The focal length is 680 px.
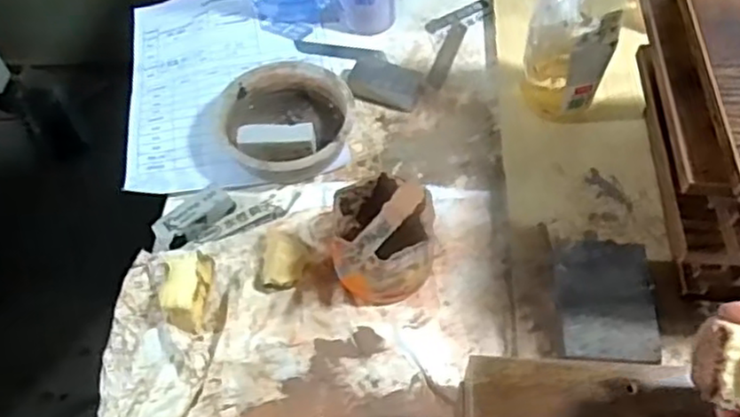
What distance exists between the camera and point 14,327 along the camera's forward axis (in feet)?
5.041

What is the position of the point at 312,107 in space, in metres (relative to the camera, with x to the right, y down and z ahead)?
(-0.056, -0.099, 0.671)

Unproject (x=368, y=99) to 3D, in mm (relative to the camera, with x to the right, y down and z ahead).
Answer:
(-1, -107, 671)

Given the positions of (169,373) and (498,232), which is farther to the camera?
(498,232)

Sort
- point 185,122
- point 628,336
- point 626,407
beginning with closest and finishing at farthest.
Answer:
point 626,407 → point 628,336 → point 185,122

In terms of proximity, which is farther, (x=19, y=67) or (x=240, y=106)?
(x=19, y=67)

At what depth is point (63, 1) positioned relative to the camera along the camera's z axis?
64.14 inches

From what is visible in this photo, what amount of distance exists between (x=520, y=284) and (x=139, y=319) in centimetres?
30.8

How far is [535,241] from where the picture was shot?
1.868 ft

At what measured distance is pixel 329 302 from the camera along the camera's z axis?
55.0 cm

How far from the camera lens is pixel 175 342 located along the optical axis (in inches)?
20.59

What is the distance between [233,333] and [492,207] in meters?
0.248

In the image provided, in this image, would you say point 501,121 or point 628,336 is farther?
point 501,121

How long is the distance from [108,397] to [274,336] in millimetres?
129

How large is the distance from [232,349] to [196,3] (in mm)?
435

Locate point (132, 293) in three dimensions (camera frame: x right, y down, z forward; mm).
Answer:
(-194, 69, 559)

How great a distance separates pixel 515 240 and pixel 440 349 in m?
0.117

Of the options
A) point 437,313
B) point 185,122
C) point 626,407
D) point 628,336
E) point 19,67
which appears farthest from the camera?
point 19,67

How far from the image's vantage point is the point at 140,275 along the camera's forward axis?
567 mm

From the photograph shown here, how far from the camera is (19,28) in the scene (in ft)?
5.378

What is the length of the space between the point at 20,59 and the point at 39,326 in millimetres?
656

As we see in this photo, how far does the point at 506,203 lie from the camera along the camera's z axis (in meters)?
0.599

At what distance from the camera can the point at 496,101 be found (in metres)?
0.672
